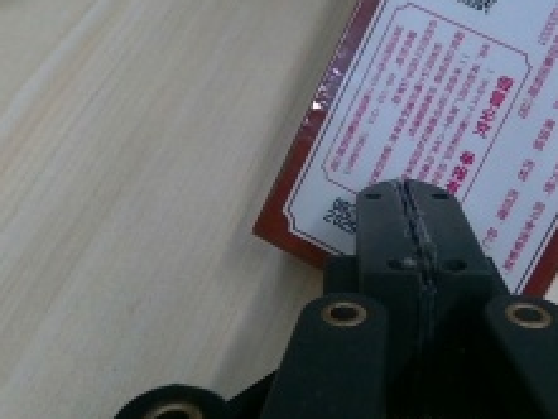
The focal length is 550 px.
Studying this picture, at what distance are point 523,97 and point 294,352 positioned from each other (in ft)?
0.261

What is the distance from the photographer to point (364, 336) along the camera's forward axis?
0.065m

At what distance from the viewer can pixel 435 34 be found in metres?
0.114

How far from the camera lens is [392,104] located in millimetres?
119

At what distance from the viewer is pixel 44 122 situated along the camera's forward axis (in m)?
0.154

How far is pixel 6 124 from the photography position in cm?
15.4

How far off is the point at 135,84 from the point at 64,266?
5.5 cm

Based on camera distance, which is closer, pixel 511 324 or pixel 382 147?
pixel 511 324

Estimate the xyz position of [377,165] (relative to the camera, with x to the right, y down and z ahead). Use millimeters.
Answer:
(19, -9, 105)

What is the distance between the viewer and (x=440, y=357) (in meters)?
0.075

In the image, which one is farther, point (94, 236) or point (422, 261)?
point (94, 236)

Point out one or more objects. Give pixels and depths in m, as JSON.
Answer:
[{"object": "box", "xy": [526, 39], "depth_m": 0.108}]

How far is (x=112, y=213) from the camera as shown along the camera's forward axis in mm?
142

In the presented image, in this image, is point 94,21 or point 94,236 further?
point 94,21

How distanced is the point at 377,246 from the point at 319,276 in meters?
0.053

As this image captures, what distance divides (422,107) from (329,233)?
1.38 inches

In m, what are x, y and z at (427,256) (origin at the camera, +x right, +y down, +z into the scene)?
(0.022, 0.007, 0.079)

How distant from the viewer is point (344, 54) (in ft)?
0.395
